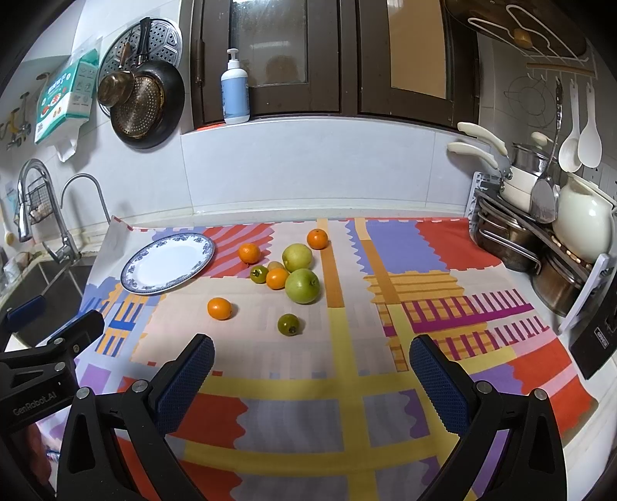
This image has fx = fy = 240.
1. How wide is the green fruit at [303, 288], for grasping purposes?
Probably around 0.048 m.
2. How far off is the blue-rimmed white plate at [172, 259] from whoever took this picture?
Roughly 0.436 m.
